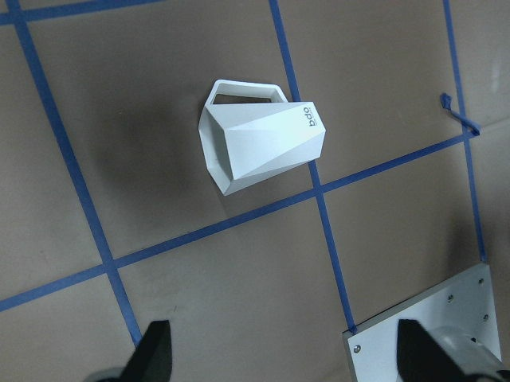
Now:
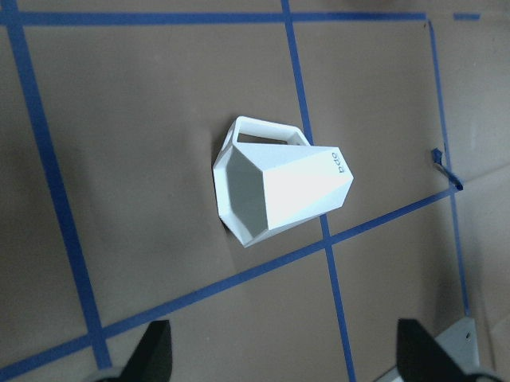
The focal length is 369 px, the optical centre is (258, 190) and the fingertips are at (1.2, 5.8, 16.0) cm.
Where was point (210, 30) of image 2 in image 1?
[189, 3]
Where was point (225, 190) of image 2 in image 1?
[210, 147]
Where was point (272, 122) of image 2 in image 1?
[250, 82]
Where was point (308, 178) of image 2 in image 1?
[274, 133]
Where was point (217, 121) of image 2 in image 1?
[200, 85]
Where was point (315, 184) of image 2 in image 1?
[282, 138]
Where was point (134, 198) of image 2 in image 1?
[130, 157]
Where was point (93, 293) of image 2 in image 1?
[104, 232]
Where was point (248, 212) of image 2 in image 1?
[226, 165]
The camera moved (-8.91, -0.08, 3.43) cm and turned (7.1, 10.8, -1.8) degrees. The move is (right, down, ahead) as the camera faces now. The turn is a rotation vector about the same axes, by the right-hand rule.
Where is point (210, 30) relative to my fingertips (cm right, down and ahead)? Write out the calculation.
In image 1: (189, 3)
Lens distortion: small
Without the rotation = (189, 3) rotated by (-7.1, -10.8, 1.8) degrees = (125, 46)
Disparity in x = 125 − 210 = -85 px
Pixels from centre = 125 − 258 = -133 px
Depth = (focal length × move right − pixels from centre × move ahead) / disparity = (369 × (-8.91) − (-133) × 3.43) / (-85) = (-3287.79 − (-456.19)) / (-85) = -2831.6 / (-85) = 33.3 cm
Right of the camera = (x − centre x) × depth / focal length = (210 − 258) × 33.3 / 369 = -4.3 cm
Down from the camera = (y − centre y) × depth / focal length = (30 − 190) × 33.3 / 369 = -14.4 cm
Offset = (right, down, depth) − fingertips = (-4.3, -14.4, 33.3) − (1.2, 5.8, 16.0) = (-5.5, -20.2, 17.3) cm
Between the fingers? no
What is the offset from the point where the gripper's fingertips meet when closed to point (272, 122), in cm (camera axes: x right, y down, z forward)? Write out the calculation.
In image 1: (250, 82)
Lens distortion: small
Without the rotation = (250, 82) rotated by (-7.1, -10.8, 1.8) degrees = (183, 127)
Disparity in x = 183 − 272 = -89 px
Pixels from centre = 183 − 258 = -75 px
Depth = (focal length × move right − pixels from centre × move ahead) / disparity = (369 × (-8.91) − (-75) × 3.43) / (-89) = (-3287.79 − (-257.25)) / (-89) = -3030.54 / (-89) = 34.1 cm
Right of the camera = (x − centre x) × depth / focal length = (272 − 258) × 34.1 / 369 = 1.3 cm
Down from the camera = (y − centre y) × depth / focal length = (122 − 190) × 34.1 / 369 = -6.3 cm
Offset = (right, down, depth) − fingertips = (1.3, -6.3, 34.1) − (1.2, 5.8, 16.0) = (0.1, -12.1, 18.1) cm
Between the fingers? no
